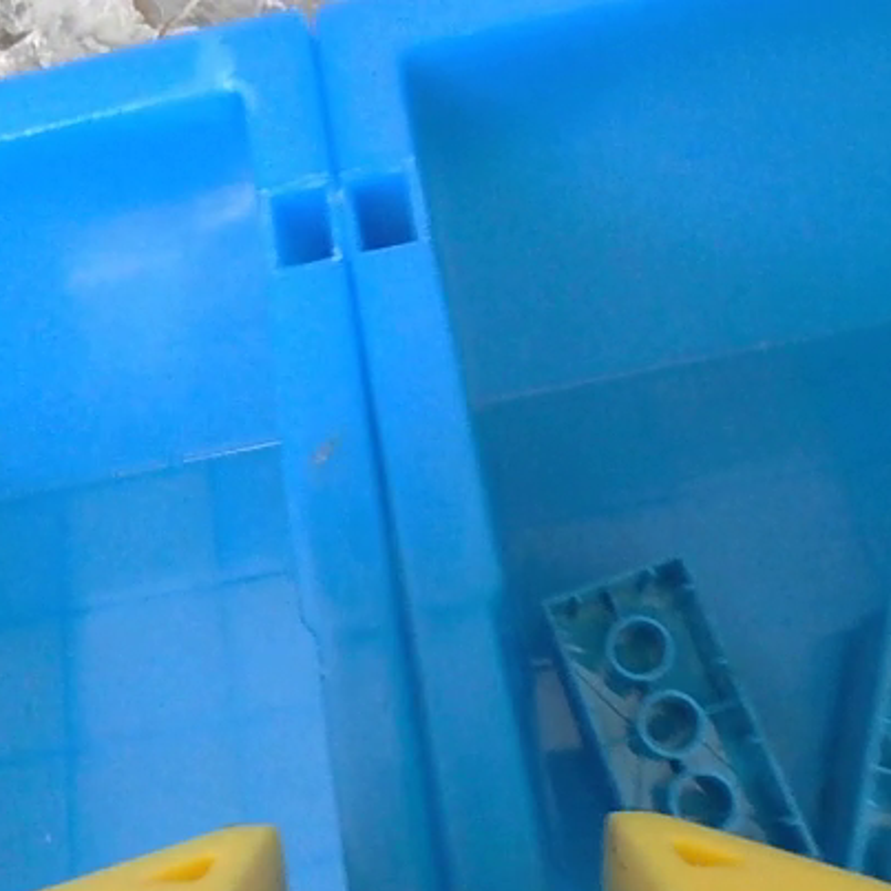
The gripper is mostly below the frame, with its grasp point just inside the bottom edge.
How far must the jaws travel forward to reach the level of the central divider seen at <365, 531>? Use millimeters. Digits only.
20
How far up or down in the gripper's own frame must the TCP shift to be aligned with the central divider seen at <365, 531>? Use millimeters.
up 29
